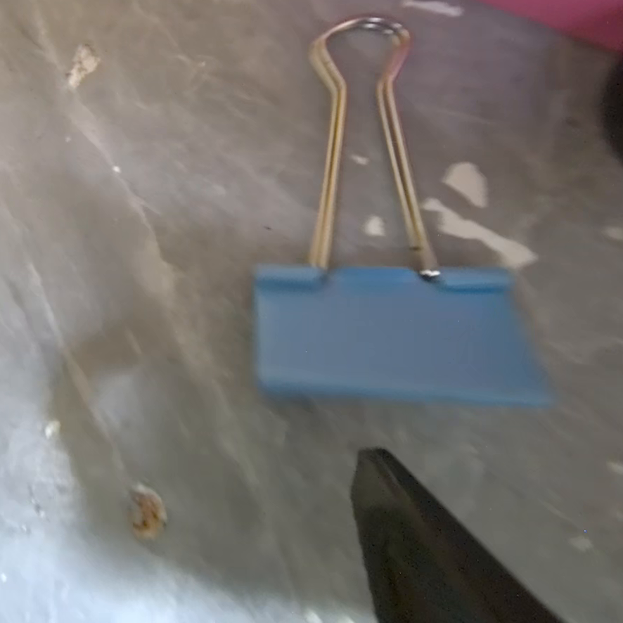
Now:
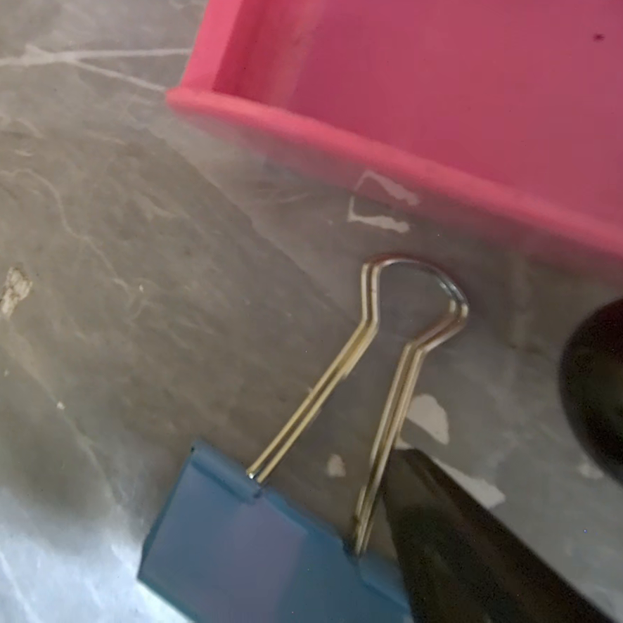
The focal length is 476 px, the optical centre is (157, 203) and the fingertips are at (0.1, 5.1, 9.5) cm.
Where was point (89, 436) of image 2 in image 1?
[142, 197]
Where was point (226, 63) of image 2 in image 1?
out of view
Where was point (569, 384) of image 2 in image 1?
[611, 113]
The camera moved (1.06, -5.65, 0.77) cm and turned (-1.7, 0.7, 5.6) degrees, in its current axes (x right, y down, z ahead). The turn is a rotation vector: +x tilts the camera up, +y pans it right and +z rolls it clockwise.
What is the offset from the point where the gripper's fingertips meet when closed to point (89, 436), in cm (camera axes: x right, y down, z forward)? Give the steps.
In image 1: (142, 197)
Lens distortion: small
Without the rotation = (142, 197) rotated by (1.7, -0.7, -5.6) degrees = (135, 185)
Disparity in y = 185 − 436 = -251 px
Pixels from centre = 185 − 203 = -18 px
Depth = (focal length × move down − pixels from centre × move ahead) ÷ disparity = (476 × (-5.65) − (-18) × 0.77) ÷ (-251) = (-2689.4 − (-13.86)) ÷ (-251) = -2675.54 ÷ (-251) = 10.7 cm
Right of the camera ≈ -1.5 cm
Down from the camera ≈ 4.9 cm
Offset = (right, down, depth) − fingertips = (-1.5, 4.9, 10.7) − (0.1, 5.1, 9.5) = (-1.6, -0.2, 1.2) cm
Between the fingers? maybe
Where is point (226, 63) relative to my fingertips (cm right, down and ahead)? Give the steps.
In image 1: out of view, so can't triangulate
Depth by eye ≈ 7.5 cm
Right of the camera = (x − centre x) × depth ÷ focal length = (226 − 157) × 7.5 ÷ 476 = 1.1 cm
Down from the camera = (y − centre y) × depth ÷ focal length = (63 − 203) × 7.5 ÷ 476 = -2.2 cm
Offset = (right, down, depth) − fingertips = (1.1, -2.2, 7.5) − (0.1, 5.1, 9.5) = (1.0, -7.3, -2.0) cm
Between the fingers? no
